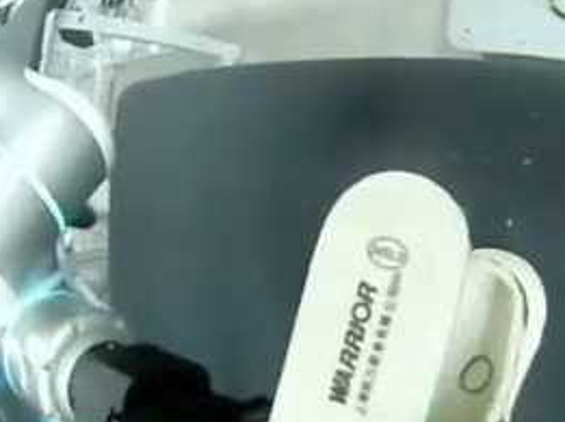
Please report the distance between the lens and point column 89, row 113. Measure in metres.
Roughly 0.321 metres.
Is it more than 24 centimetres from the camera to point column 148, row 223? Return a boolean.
True
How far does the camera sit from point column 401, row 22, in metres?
1.118 metres from the camera.
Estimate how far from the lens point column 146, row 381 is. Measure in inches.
The depth is 8.9 inches.
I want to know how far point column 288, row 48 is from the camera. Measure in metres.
Roughly 1.380 metres.
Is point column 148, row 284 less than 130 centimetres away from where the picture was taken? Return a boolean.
True
